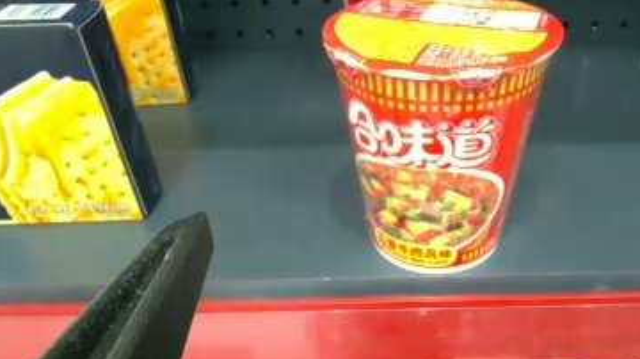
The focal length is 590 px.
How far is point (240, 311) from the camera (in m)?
0.249
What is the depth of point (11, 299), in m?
0.252
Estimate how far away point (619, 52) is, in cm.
44.4
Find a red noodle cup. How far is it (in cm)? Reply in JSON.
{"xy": [440, 54], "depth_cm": 20.0}
